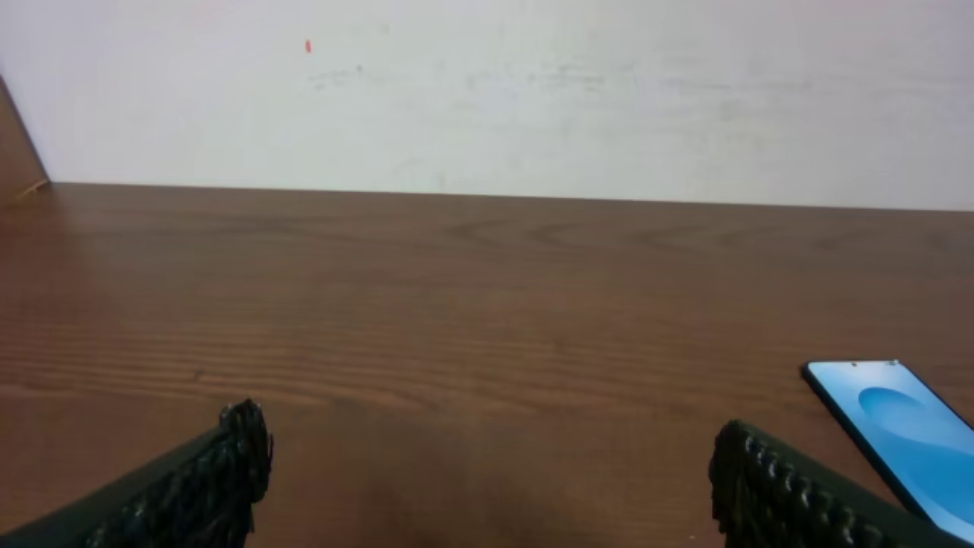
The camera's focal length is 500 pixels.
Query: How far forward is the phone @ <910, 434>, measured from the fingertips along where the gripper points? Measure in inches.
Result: 6.2 inches
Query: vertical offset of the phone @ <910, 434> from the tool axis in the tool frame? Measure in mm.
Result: down by 149 millimeters
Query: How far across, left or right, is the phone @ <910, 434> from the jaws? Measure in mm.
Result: right by 259 millimeters
